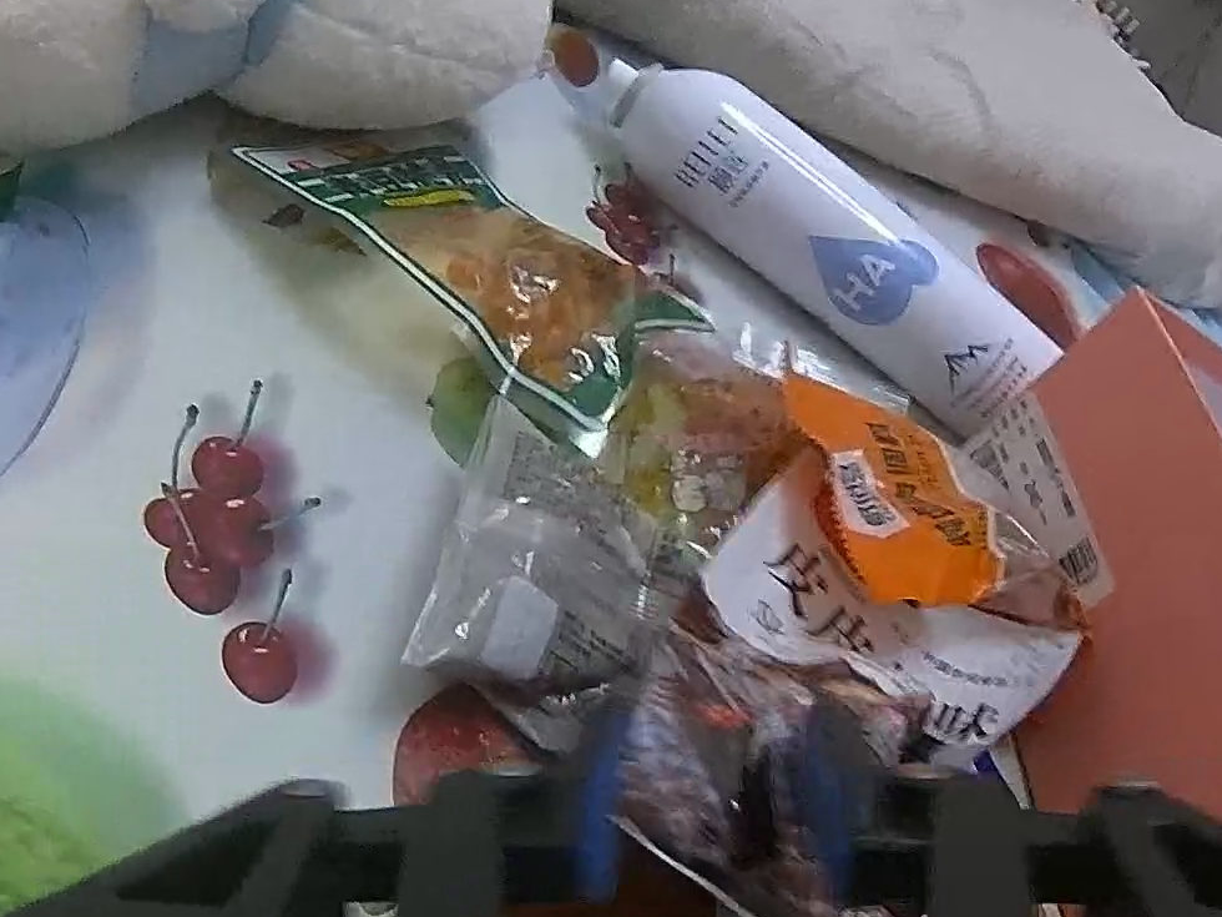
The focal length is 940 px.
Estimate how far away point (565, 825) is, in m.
0.09
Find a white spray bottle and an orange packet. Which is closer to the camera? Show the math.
White spray bottle: at (715, 151), depth: about 33.9 cm
Orange packet: at (894, 507), depth: about 26.8 cm
Comparison: 26.8 < 33.9
Closer: orange packet
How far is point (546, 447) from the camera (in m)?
0.23
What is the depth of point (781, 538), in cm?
24.6
